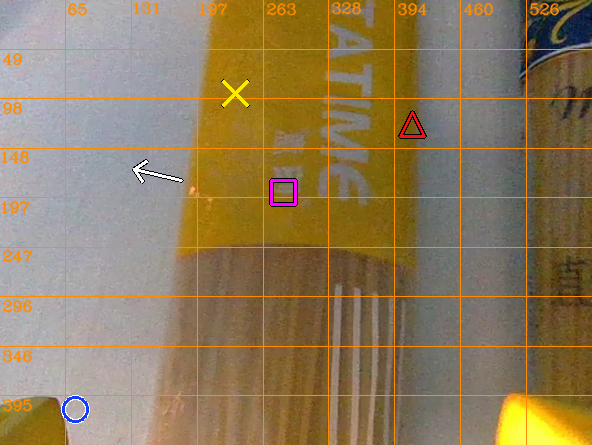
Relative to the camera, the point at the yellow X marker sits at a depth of 178 millimeters.
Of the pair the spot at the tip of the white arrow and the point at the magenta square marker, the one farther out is the spot at the tip of the white arrow.
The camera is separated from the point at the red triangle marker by 176 millimeters.
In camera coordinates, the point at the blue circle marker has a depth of 166 millimeters.
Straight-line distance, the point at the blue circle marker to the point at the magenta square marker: 103 millimeters.
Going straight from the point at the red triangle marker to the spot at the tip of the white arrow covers 108 millimeters.
